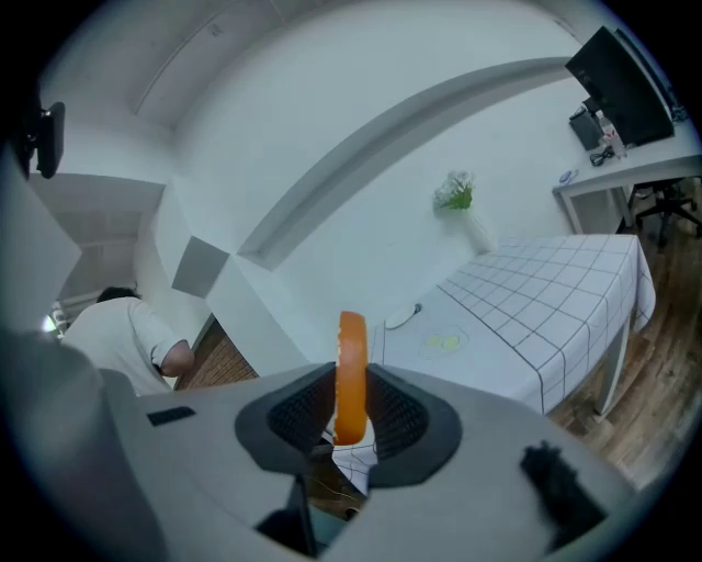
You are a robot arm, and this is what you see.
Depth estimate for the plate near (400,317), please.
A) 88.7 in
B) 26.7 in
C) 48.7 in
B) 26.7 in
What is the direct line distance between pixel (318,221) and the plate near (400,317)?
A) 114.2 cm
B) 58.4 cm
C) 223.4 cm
B) 58.4 cm
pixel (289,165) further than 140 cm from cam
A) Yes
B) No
B) No
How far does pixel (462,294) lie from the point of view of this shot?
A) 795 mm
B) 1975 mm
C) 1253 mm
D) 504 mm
D) 504 mm
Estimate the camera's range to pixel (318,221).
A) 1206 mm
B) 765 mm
B) 765 mm
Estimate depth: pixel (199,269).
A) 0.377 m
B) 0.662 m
B) 0.662 m
